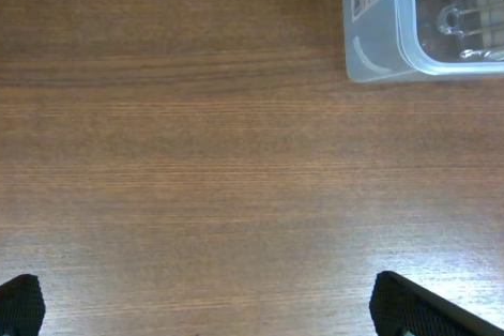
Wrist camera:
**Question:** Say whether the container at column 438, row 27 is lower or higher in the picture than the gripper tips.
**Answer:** higher

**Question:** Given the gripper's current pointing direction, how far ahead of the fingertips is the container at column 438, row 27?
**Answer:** 22.3 centimetres

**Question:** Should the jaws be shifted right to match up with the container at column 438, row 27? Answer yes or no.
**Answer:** yes

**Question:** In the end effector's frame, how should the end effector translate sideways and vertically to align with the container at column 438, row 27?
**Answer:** right: 18.1 centimetres, up: 5.3 centimetres

